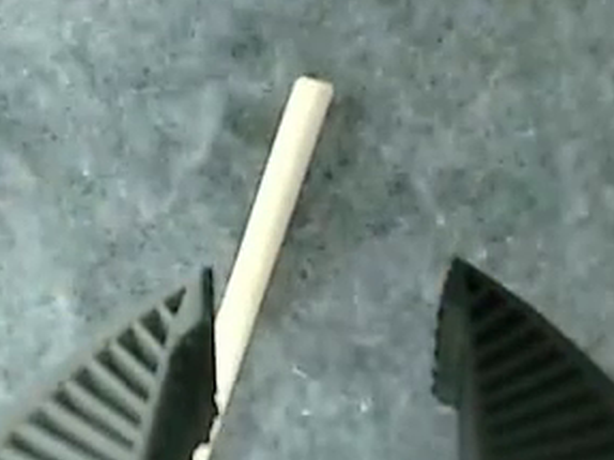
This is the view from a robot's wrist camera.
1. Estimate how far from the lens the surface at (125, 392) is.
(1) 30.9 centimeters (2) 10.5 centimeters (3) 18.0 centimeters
2
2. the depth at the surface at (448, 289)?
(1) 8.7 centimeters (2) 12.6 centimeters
2
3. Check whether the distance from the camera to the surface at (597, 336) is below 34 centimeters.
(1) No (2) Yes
2
